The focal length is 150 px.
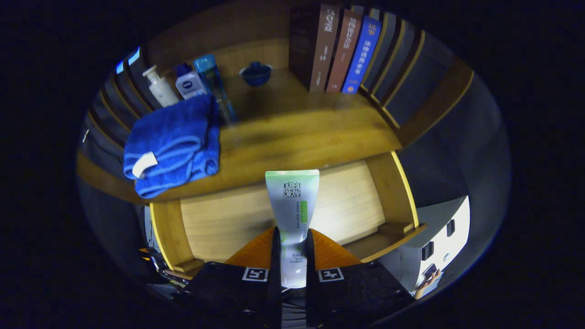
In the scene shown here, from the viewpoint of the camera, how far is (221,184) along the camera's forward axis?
0.192m

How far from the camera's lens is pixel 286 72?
30.9 cm

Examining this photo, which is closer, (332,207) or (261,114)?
(261,114)

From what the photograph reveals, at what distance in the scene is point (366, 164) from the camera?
1.036 ft

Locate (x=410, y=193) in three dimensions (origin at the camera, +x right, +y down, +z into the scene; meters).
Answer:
(0.205, 0.048, 0.210)

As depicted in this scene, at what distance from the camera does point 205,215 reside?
257mm

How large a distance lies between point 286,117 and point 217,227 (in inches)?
10.87

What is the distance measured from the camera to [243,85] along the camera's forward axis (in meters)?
0.282

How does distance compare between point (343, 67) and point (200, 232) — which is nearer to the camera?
point (343, 67)

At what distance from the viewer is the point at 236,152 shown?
212mm

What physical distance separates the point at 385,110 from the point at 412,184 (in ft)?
2.400

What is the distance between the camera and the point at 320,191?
29.0cm

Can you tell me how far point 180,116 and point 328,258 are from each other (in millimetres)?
264

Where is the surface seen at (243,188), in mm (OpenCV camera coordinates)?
(-105, 40, 283)

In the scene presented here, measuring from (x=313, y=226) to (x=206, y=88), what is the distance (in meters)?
0.371

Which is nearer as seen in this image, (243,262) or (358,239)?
(243,262)

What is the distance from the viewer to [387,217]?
0.877ft
